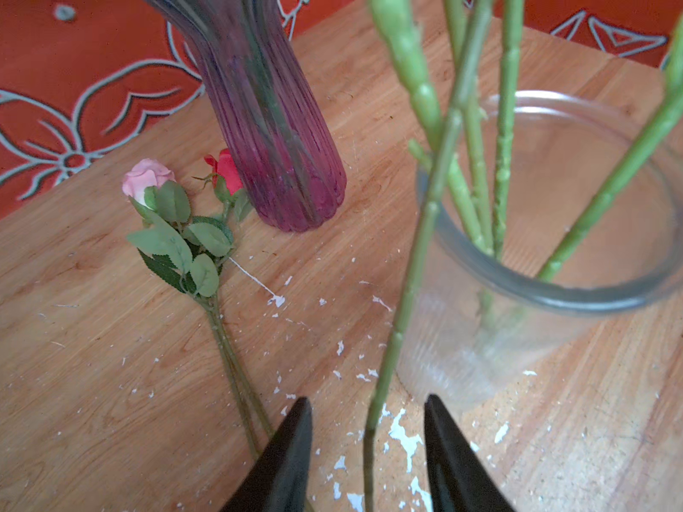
camera-to-point (x=599, y=432) distance	20 cm
camera-to-point (x=40, y=85) distance	38 cm
camera-to-point (x=73, y=123) distance	42 cm
camera-to-point (x=182, y=353) distance	28 cm
camera-to-point (x=669, y=274) distance	6 cm
